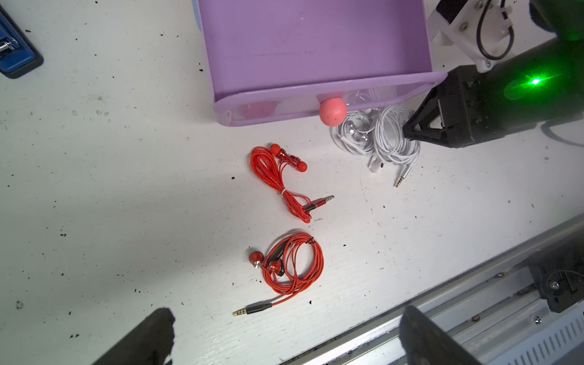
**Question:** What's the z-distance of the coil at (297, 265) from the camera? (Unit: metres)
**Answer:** 0.258

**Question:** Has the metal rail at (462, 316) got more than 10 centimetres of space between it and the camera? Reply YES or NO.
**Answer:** YES

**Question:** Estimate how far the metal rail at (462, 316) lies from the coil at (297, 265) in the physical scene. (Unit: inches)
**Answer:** 8.7

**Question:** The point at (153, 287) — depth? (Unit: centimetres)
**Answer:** 22.5

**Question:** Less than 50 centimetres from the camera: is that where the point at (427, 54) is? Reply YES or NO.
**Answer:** YES

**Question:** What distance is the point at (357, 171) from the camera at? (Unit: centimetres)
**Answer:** 29.7

